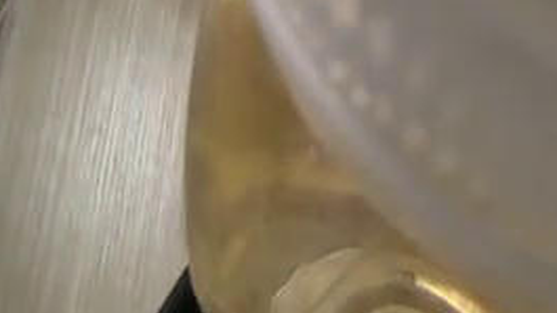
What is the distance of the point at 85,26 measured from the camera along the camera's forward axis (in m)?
0.44

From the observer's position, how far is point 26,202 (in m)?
0.39

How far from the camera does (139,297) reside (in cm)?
39.7

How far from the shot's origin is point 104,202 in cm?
40.6

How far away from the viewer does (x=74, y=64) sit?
426mm

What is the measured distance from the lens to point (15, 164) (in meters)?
0.39

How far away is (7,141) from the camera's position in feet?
1.28

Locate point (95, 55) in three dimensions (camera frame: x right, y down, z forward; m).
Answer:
(-0.103, -0.059, 0.434)

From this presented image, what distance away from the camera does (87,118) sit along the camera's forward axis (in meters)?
0.42

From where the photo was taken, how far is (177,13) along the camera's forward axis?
0.48 meters

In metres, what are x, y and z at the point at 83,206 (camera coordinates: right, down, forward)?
(-0.101, 0.027, 0.399)

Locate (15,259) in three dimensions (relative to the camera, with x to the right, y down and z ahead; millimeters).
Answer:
(-126, 51, 373)
